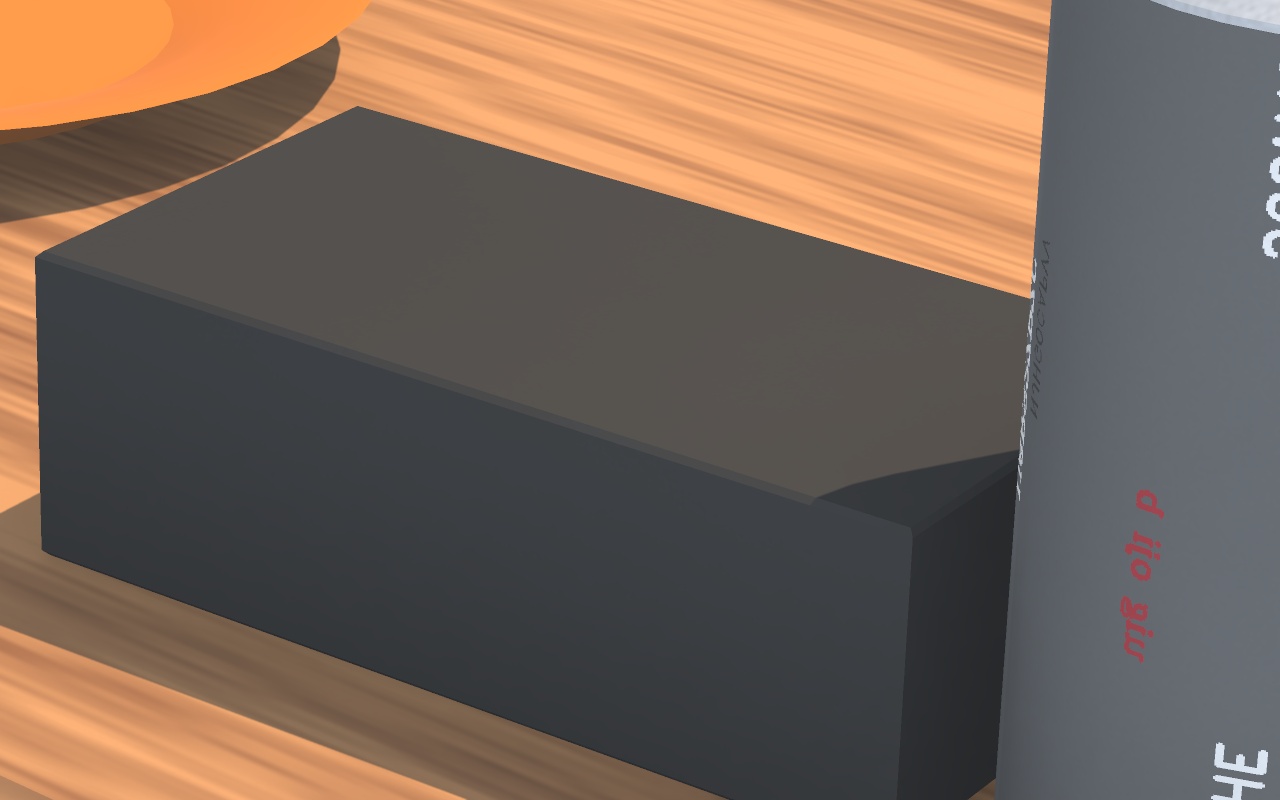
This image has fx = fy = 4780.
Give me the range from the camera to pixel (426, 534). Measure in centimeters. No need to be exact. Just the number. 60
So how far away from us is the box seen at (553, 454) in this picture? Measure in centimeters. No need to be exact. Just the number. 58
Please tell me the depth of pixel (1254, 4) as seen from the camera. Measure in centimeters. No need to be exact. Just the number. 50
